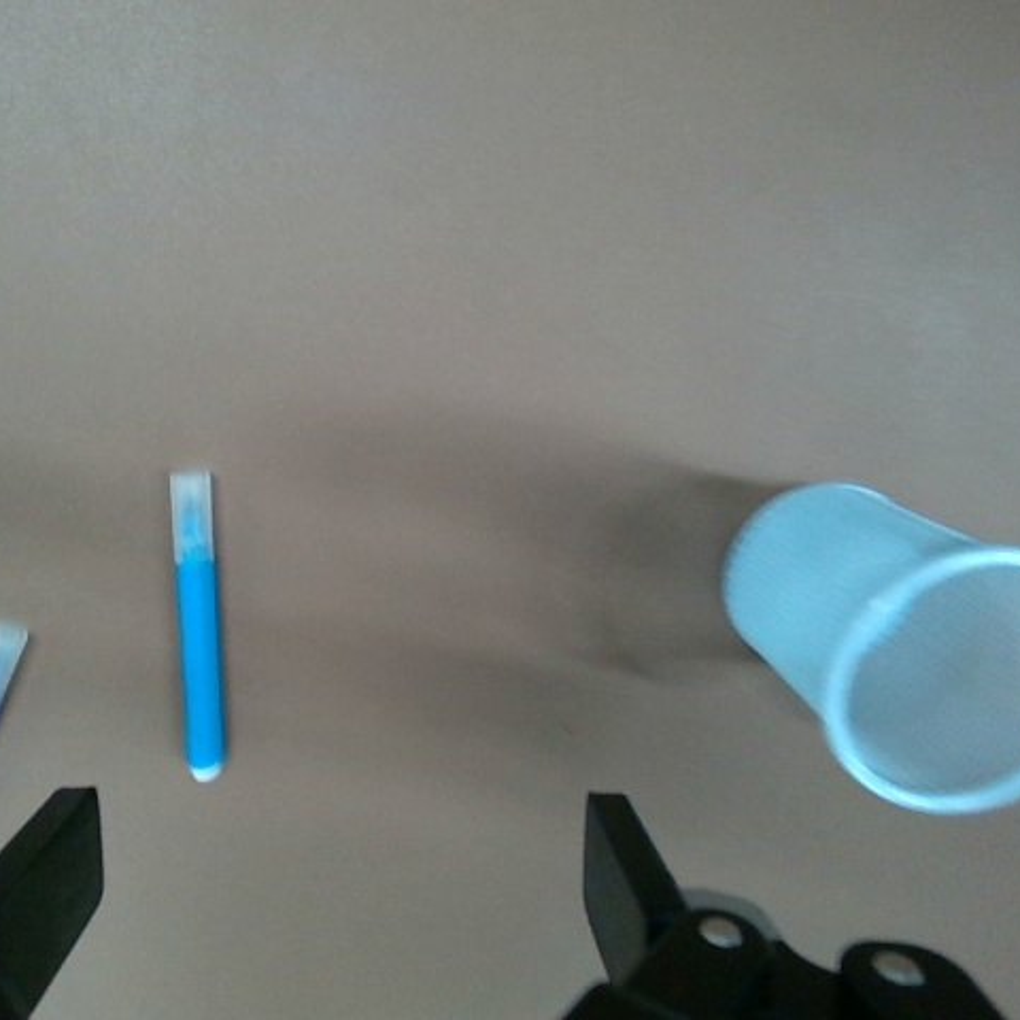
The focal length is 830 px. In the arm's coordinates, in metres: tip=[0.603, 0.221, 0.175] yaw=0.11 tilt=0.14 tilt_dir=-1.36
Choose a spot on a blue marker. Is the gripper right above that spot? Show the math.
Blue marker: at (3, 647)
Going straight down, the gripper lands at: (368, 550)
Error right in the picture ≈ -0.151 m
Error up in the picture ≈ -0.036 m
Picture right, in the arm's axes = (cos(yaw), sin(yaw)) = (cos(0.11), sin(0.11)) = (0.994, 0.110)
Picture up, in the arm's axes = (-sin(yaw), cos(yaw)) = (-0.110, 0.994)
Move = error right · picture right + error up · picture up = -0.151 · (0.994, 0.110) + (-0.036) · (-0.110, 0.994) = (-0.146, -0.052) m
New position = tip + move = (0.603, 0.221) + (-0.146, -0.052) = (0.457, 0.169) m
Distance to move = √((-0.146)² + (-0.052)²) = 0.155 m
Lined up (within 0.02 m)? 0.155 ≥ 0.02, so no
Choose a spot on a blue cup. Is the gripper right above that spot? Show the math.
Blue cup: at (927, 638)
Going straight down, the gripper lands at: (368, 550)
Error right in the picture ≈ 0.223 m
Error up in the picture ≈ -0.035 m
Picture right, in the arm's axes = (cos(yaw), sin(yaw)) = (cos(0.11), sin(0.11)) = (0.994, 0.110)
Picture up, in the arm's axes = (-sin(yaw), cos(yaw)) = (-0.110, 0.994)
Move = error right · picture right + error up · picture up = 0.223 · (0.994, 0.110) + (-0.035) · (-0.110, 0.994) = (0.226, -0.010) m
New position = tip + move = (0.603, 0.221) + (0.226, -0.010) = (0.829, 0.211) m
Distance to move = √(0.226² + (-0.010)²) = 0.226 m
Lined up (within 0.02 m)? 0.226 ≥ 0.02, so no
